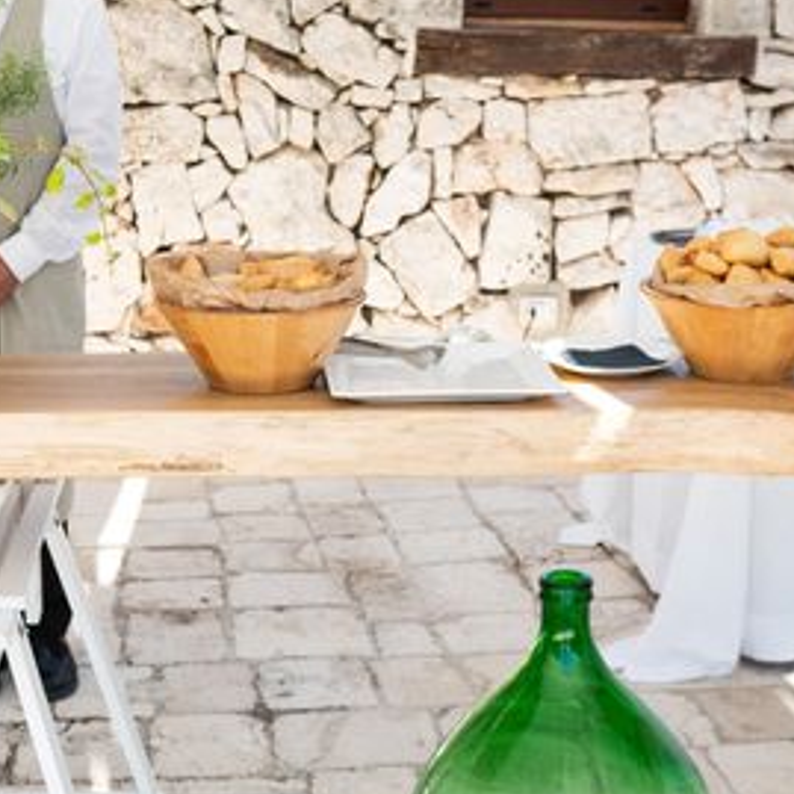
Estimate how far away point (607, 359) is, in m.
2.611
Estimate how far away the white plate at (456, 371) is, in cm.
246.3
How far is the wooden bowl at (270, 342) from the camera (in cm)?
240.0
